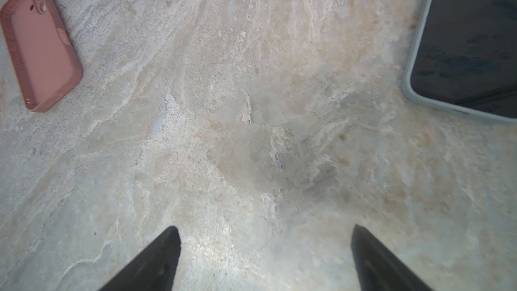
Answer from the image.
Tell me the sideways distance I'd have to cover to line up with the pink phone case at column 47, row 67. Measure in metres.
My estimate is 0.251 metres left.

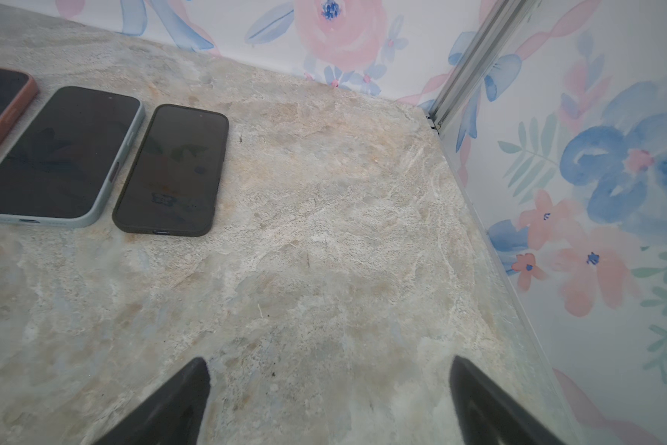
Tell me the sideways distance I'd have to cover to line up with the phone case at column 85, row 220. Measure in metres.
My estimate is 0.187 metres left.

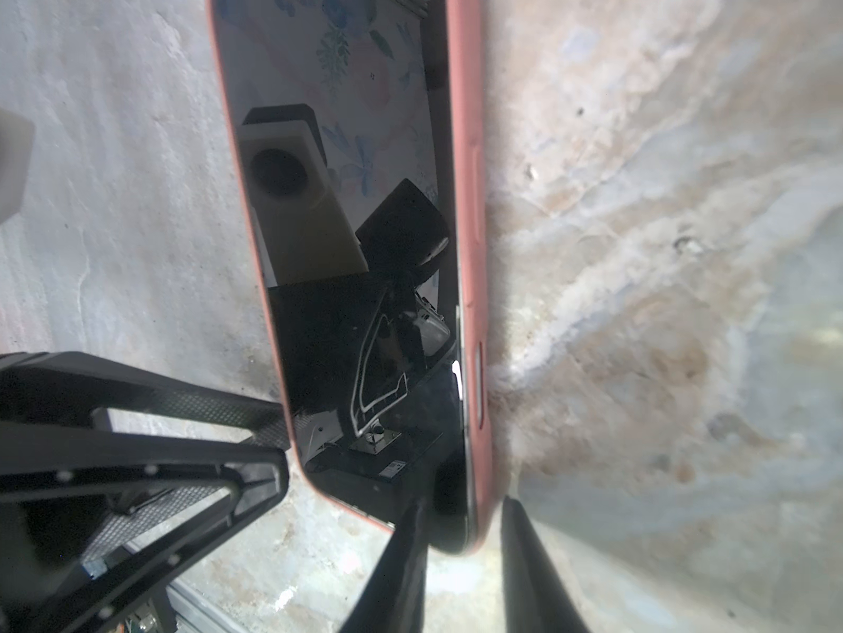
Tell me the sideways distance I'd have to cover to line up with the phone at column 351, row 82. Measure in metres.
My estimate is 0.025 metres left.

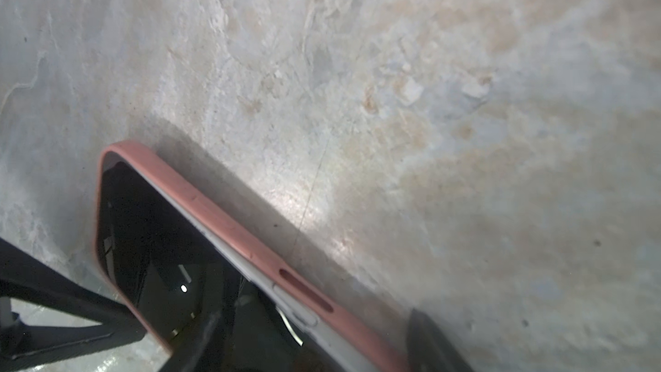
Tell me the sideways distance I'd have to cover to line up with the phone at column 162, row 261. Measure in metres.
My estimate is 0.061 metres left.

